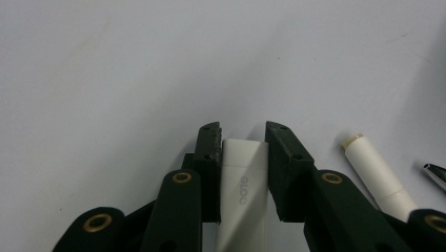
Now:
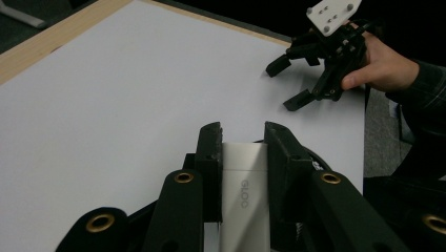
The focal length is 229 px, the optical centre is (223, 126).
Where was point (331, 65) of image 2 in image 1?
out of view
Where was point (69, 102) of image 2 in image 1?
out of view
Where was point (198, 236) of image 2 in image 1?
on the gripper
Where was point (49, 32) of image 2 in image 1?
out of view
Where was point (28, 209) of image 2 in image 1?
[146, 28]
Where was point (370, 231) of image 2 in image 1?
on the gripper
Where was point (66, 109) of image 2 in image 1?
out of view
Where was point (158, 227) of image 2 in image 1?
on the gripper
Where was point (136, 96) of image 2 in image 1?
out of view
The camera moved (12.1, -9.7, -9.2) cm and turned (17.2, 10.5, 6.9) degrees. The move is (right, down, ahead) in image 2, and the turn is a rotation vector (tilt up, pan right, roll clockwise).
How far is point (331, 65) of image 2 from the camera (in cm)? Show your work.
In image 1: out of view, so can't triangulate
Depth by eye ~ 31.2 cm
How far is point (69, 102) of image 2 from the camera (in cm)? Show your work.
In image 1: out of view, so can't triangulate
Depth by eye ~ 32.2 cm
